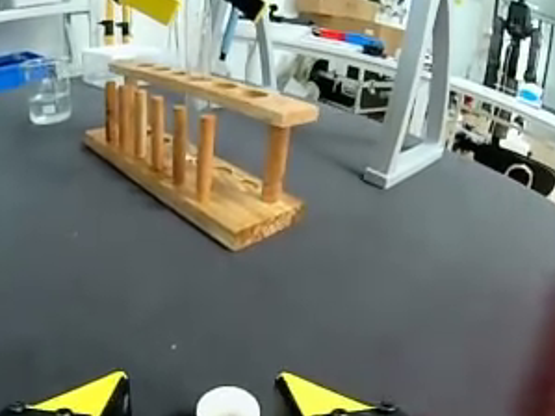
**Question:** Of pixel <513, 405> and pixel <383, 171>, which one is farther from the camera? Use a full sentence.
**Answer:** Checking pixel <383, 171> against pixel <513, 405>, the farther from the camera turns out to be pixel <383, 171>.

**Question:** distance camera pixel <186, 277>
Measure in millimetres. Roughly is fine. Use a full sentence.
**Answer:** Seen from the camera, pixel <186, 277> lies at a depth of 213 mm.

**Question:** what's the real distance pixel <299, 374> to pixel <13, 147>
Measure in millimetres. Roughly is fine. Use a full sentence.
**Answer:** The distance from pixel <299, 374> to pixel <13, 147> is 386 mm.

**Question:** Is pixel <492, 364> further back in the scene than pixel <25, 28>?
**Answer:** no

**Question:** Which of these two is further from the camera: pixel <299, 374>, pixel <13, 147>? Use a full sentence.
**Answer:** Looking at pixel <299, 374> and pixel <13, 147>, the one further back is pixel <13, 147>.

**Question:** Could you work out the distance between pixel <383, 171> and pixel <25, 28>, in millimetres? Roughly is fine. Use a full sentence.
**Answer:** The actual distance between pixel <383, 171> and pixel <25, 28> is close to 2343 mm.

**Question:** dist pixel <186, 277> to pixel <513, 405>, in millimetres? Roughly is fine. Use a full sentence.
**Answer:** The direct distance between pixel <186, 277> and pixel <513, 405> works out to 193 mm.

